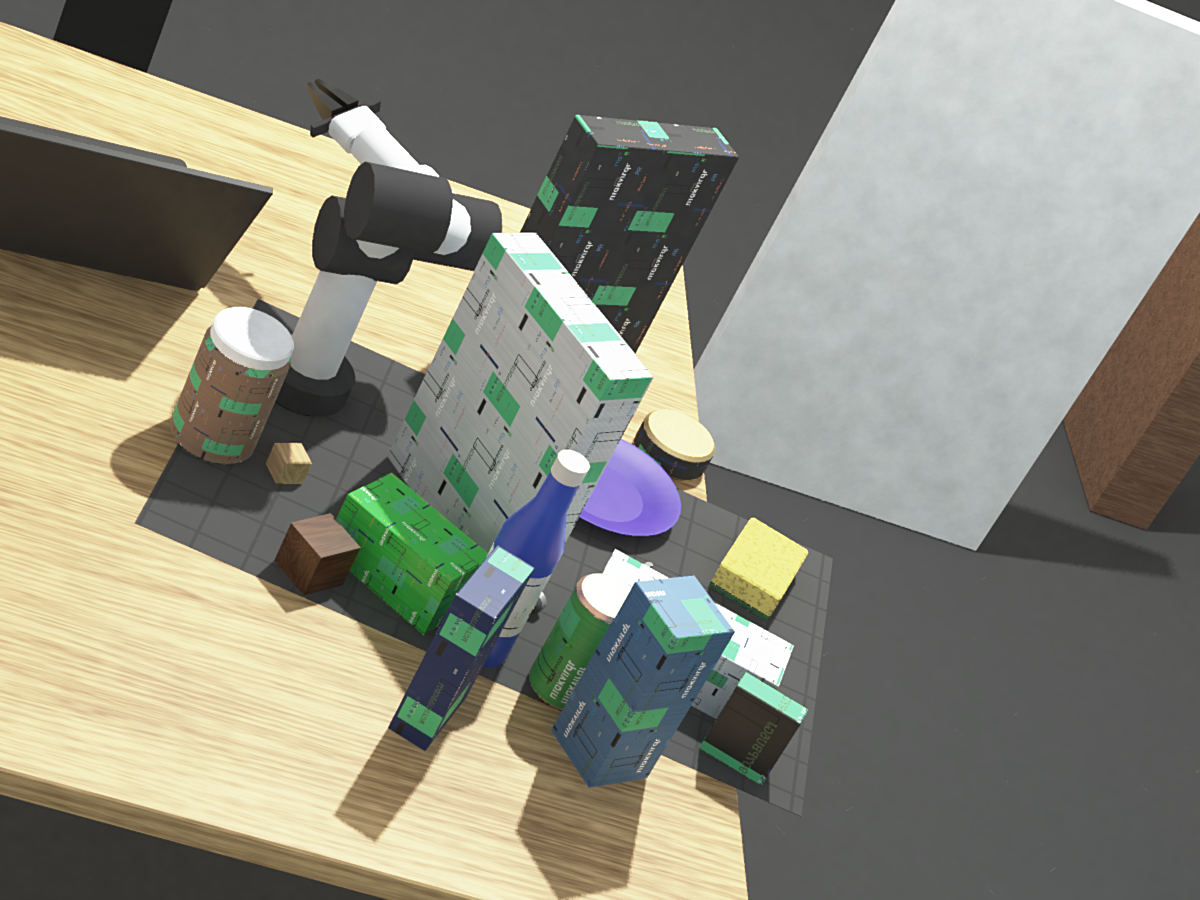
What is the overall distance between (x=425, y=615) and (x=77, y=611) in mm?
328

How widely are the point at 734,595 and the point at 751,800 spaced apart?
95.0 cm

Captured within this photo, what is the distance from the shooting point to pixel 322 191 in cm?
283.4

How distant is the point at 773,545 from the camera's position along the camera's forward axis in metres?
2.592

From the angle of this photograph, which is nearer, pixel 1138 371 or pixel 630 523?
pixel 630 523

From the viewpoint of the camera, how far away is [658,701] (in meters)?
2.187

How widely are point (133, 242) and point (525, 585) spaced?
0.604 meters

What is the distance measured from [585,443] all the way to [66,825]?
3.170 ft

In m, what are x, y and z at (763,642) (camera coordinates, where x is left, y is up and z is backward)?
(-0.157, -0.185, -2.388)

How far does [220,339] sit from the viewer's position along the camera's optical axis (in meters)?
2.299

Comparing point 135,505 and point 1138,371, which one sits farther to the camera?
point 1138,371

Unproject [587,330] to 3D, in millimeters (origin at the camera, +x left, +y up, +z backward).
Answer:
(11, 109, -2274)

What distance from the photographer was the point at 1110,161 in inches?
146.43

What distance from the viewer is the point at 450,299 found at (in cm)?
276.9

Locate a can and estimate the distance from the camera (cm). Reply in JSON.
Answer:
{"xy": [676, 444], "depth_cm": 266.3}

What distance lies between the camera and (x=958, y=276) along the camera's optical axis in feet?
12.578

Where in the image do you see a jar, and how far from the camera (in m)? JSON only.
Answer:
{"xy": [232, 386], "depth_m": 2.310}

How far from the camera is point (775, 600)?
2.524 meters

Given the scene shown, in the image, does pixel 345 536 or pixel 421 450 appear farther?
pixel 421 450
